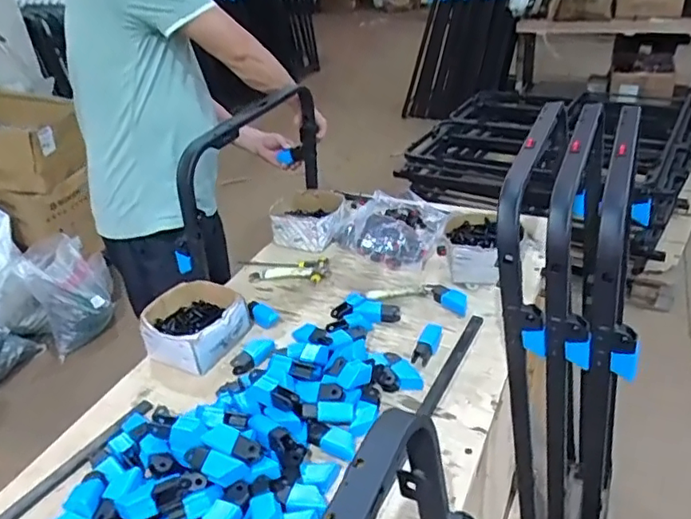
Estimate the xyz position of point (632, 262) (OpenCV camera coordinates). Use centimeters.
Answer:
(101.8, 1.0, 209.4)

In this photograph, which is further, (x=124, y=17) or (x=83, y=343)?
(x=83, y=343)

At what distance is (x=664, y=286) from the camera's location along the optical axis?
2124mm

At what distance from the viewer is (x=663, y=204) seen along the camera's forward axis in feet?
6.62

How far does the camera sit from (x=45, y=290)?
2.29 m

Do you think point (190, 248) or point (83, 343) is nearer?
point (190, 248)

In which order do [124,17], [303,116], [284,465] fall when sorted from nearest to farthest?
[284,465]
[124,17]
[303,116]

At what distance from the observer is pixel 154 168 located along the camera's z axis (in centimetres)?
131.6

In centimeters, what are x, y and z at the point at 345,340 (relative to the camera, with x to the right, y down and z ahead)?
(0.1, 13.9, 101.0)

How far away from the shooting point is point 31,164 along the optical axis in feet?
8.42

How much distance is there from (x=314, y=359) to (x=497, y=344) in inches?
12.40

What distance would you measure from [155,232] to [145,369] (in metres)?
0.43

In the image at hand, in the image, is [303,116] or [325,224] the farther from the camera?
[303,116]

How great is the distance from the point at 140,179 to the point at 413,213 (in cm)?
62.3

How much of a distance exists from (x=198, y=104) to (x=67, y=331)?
1.38 m

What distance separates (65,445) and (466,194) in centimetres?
201.4

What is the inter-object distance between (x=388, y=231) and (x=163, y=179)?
518 mm

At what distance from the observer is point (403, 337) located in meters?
1.05

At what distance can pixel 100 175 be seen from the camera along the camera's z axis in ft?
4.47

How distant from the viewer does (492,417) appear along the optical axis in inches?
34.51

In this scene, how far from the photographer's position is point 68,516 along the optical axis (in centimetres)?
72.0

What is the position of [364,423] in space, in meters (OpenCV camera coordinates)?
(0.027, 0.237, 0.853)

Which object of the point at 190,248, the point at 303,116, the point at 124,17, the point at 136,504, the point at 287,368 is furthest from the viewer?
the point at 303,116
